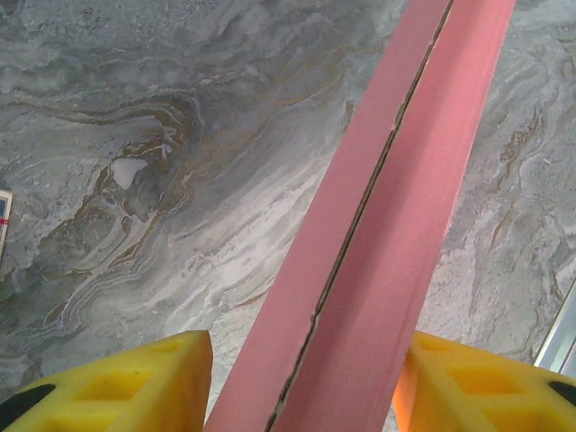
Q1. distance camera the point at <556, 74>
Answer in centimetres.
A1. 26.2

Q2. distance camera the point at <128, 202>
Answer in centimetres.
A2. 21.9

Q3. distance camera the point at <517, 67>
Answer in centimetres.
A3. 25.9

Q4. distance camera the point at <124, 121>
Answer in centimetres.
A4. 22.5

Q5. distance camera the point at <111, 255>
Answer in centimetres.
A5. 21.5

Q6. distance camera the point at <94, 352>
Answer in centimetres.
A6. 20.8

